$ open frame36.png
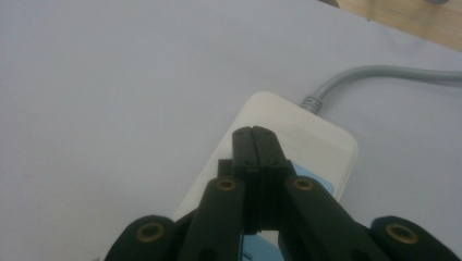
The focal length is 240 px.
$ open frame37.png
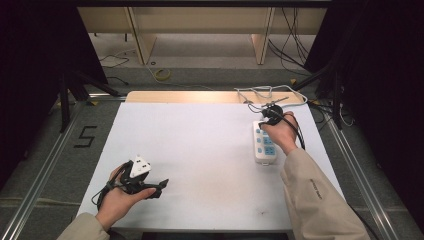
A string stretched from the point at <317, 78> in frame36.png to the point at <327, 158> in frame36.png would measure 3.1 inches.
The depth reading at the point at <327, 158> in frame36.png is 5.1 inches.
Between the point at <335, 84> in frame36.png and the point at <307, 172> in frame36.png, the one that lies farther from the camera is the point at <335, 84> in frame36.png.
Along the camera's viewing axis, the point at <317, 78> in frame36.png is 7.1 inches out.
